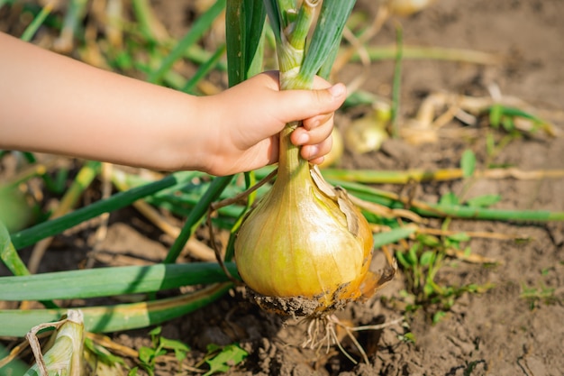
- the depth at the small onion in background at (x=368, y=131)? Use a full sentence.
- Seen from the camera, the small onion in background at (x=368, y=131) lies at a depth of 891 mm.
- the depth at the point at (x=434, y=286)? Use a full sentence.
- Seen from the camera, the point at (x=434, y=286) lies at a depth of 681 mm.
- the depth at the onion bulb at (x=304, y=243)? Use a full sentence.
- Seen from the camera, the onion bulb at (x=304, y=243) lies at a depth of 544 mm.
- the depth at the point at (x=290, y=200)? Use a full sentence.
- Seen from the camera, the point at (x=290, y=200) lies at a depth of 553 mm.
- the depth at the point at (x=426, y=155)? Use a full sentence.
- Seen from the camera, the point at (x=426, y=155) lies at a depth of 874 mm.
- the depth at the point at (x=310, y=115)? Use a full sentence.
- Seen from the camera, the point at (x=310, y=115) lies at a depth of 533 mm.
